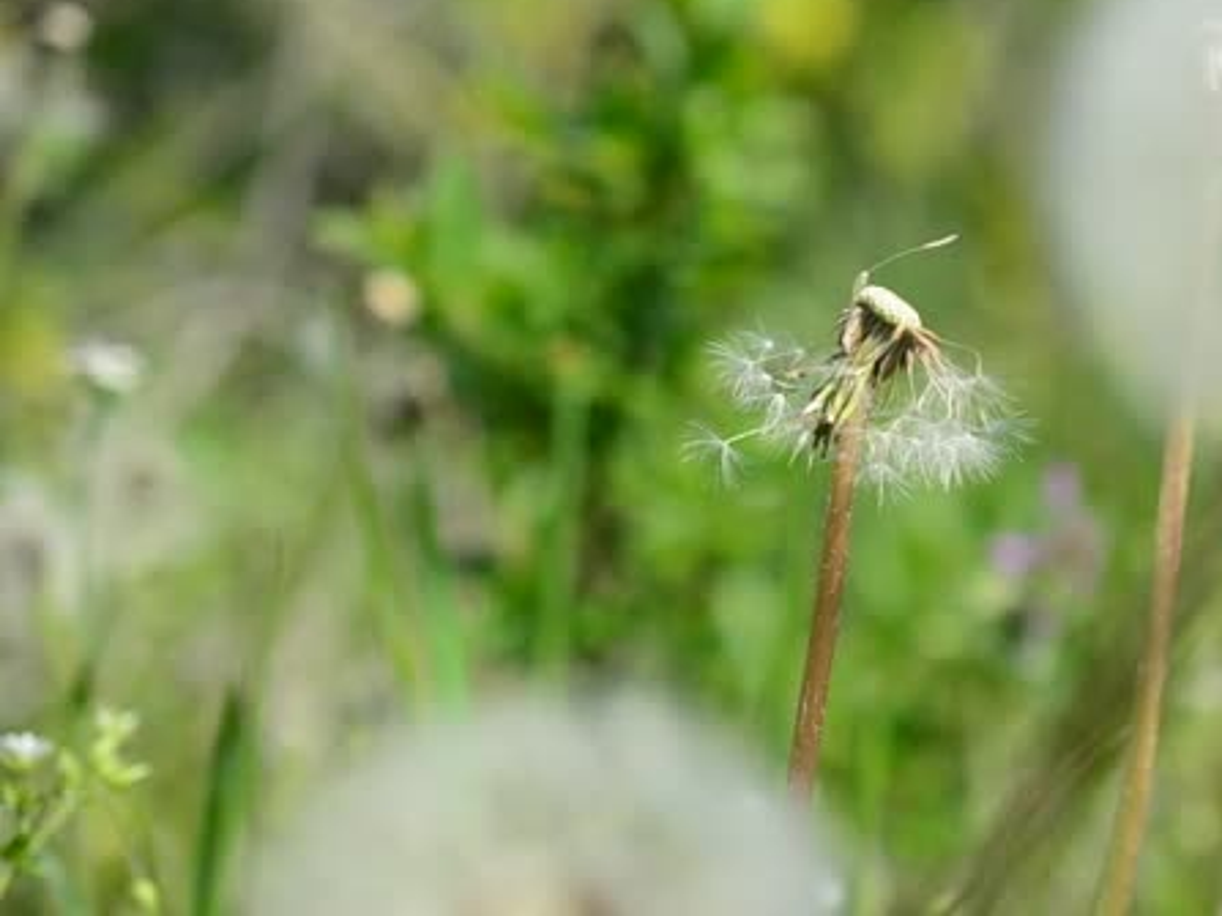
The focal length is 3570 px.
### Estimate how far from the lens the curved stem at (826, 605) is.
That's 36.1 centimeters.

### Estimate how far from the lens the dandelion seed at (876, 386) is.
That's 36.2 centimeters.

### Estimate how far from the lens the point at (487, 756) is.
That's 42.2 centimeters.

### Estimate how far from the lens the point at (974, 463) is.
That's 37.7 centimeters.

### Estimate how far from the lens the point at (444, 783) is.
That's 41.4 centimeters.

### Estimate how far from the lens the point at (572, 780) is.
That's 41.4 centimeters.

